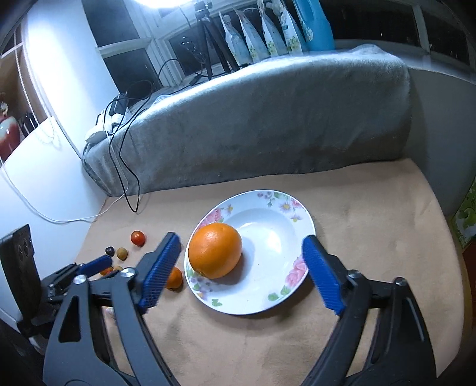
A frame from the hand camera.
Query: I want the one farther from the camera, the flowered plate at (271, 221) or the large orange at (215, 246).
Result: The flowered plate is further away.
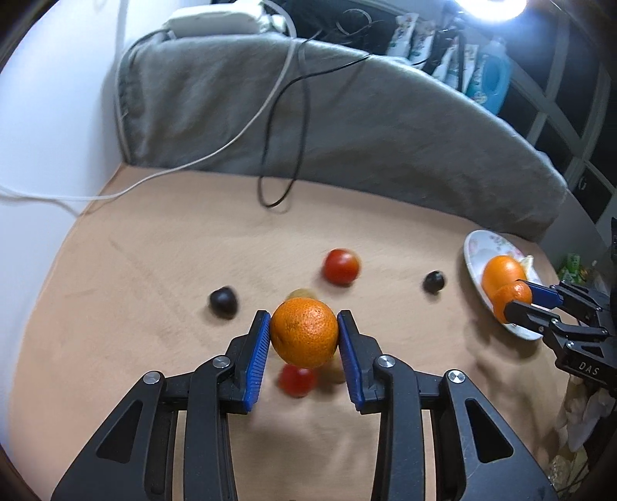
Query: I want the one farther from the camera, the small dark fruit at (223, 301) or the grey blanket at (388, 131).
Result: The grey blanket is further away.
